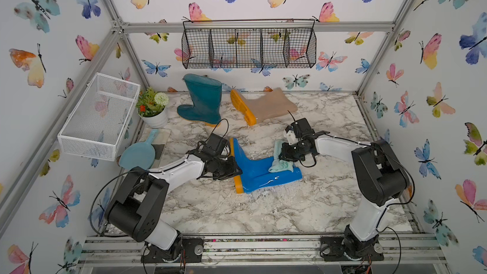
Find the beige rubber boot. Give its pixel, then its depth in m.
(276, 102), 1.181 m
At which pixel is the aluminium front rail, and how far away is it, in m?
(104, 250), 0.763 m
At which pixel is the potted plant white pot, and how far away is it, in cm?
(159, 120), 102.0 cm
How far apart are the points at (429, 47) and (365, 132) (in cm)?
43.7
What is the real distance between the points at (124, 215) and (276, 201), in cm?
57.0
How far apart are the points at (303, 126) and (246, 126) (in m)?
0.353
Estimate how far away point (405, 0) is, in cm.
87.4
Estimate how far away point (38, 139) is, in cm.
57.6
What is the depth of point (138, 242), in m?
0.443
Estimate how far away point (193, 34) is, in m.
0.958
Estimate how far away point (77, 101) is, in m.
0.664
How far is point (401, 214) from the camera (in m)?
0.829
